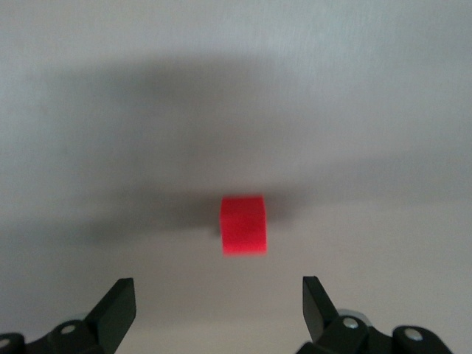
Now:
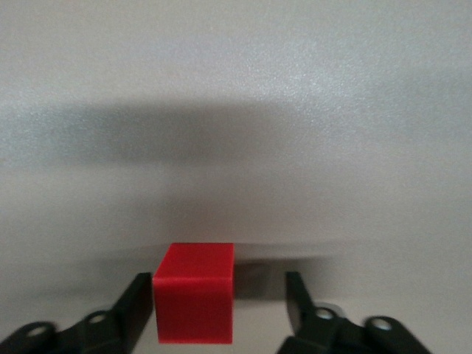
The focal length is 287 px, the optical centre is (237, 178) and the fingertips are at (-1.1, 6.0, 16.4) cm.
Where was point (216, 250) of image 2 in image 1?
[253, 205]
